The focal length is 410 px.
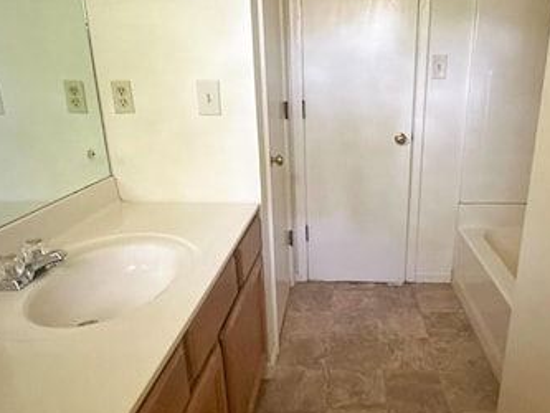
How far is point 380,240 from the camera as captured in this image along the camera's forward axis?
2536 millimetres

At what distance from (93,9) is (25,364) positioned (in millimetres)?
1234

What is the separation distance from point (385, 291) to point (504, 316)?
36.9 inches

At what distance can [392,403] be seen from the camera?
65.6 inches

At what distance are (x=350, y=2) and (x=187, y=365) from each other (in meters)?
1.99

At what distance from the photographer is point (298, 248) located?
2.68 m

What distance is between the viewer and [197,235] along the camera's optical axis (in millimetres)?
1361

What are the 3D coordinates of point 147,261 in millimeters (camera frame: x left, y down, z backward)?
(361, 171, -1352)

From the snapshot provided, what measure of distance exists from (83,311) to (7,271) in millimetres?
207

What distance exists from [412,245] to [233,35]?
1.67 meters

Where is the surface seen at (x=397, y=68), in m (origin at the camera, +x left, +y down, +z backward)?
(-0.71, -0.78, -2.21)

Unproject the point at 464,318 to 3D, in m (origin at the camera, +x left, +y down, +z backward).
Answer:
(-1.11, 0.65, -2.16)

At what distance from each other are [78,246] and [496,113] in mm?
2133

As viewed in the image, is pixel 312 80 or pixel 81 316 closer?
pixel 81 316

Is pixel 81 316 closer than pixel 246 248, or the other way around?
pixel 81 316

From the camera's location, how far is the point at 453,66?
215 centimetres

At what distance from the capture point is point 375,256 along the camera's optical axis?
2576mm

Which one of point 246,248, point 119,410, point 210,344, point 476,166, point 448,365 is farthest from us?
point 476,166

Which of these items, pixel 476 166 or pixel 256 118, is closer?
pixel 256 118

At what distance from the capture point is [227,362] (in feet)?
4.09

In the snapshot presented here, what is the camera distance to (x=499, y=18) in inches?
79.6

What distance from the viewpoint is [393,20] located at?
7.04 ft

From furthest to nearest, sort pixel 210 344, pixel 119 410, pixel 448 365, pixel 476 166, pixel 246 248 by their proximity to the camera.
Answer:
1. pixel 476 166
2. pixel 448 365
3. pixel 246 248
4. pixel 210 344
5. pixel 119 410
